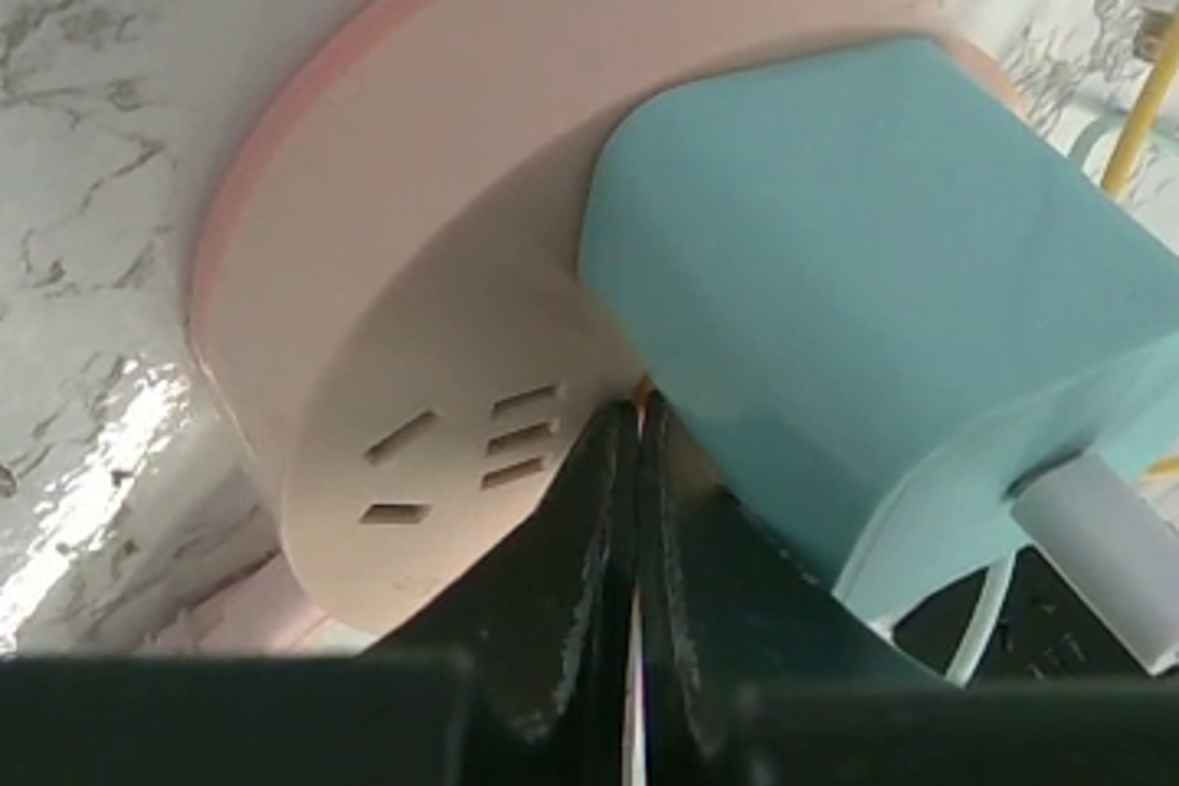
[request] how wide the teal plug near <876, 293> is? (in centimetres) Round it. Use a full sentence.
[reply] A grasp on the teal plug near <876, 293> requires a jaw opening of about 4 cm.
